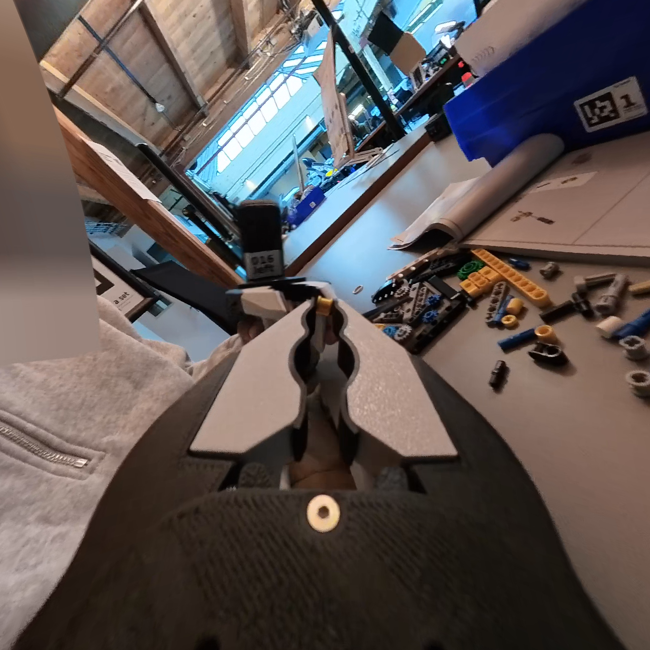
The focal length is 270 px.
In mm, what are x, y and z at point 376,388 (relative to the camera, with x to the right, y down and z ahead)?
(15, 19, 81)

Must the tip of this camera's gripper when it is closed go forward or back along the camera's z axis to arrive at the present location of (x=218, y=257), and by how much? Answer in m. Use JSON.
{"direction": "forward", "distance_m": 1.890}

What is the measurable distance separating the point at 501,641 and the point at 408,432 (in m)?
0.035

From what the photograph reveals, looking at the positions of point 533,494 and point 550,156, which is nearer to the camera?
point 533,494

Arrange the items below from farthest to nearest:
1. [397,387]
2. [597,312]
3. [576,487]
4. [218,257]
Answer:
[218,257], [597,312], [576,487], [397,387]

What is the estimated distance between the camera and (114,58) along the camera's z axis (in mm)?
3224

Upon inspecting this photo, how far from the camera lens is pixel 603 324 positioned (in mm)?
129

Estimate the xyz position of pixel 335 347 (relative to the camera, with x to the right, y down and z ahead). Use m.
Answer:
(0.013, 0.026, 0.320)

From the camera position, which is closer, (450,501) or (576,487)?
(450,501)

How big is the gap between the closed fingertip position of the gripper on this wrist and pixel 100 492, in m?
0.196

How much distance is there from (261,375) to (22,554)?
0.169m

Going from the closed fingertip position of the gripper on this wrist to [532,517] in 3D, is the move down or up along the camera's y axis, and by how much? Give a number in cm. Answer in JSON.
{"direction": "down", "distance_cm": 5.2}

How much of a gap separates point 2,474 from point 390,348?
22.5 cm

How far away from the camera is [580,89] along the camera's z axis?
8.33 inches

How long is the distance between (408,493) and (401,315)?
21.4 centimetres

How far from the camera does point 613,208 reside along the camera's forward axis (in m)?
0.173

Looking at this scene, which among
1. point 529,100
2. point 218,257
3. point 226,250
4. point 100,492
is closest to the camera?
point 100,492

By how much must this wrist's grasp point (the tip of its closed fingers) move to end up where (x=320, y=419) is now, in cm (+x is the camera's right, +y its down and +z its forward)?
(-0.5, 10.7, 11.5)

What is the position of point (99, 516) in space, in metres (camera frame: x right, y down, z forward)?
(-0.044, 0.037, 0.053)

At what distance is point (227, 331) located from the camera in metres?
1.176

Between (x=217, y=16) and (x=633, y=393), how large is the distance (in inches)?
244.64

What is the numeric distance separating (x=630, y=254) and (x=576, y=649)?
0.185 metres

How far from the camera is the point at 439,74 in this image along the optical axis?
203.6 cm

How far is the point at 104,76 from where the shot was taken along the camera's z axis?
3301 mm

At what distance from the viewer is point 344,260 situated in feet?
1.819

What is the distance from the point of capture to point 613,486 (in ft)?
0.318

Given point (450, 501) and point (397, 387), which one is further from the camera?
point (397, 387)
